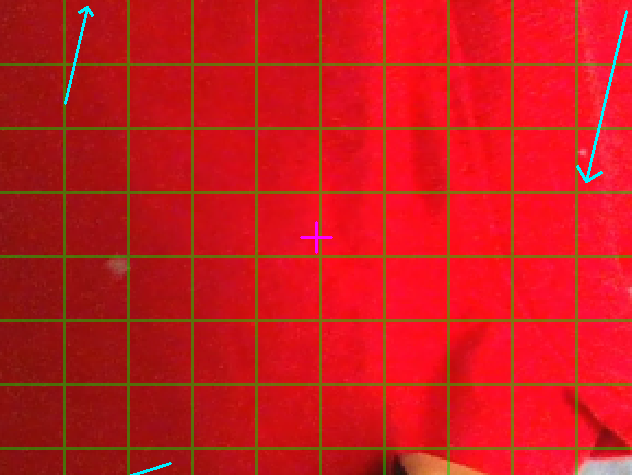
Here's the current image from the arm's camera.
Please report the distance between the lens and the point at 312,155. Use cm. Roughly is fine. 10
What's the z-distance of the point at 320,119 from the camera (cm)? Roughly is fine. 10
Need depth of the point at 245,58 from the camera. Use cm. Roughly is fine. 9
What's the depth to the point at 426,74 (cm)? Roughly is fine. 12
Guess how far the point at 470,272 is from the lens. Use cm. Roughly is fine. 13
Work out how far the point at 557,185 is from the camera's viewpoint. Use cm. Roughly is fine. 14
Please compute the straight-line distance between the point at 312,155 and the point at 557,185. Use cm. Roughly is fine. 7
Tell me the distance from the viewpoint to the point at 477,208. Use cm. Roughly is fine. 13
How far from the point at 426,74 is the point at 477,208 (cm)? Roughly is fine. 3
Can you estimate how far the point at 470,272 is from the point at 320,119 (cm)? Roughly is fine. 5
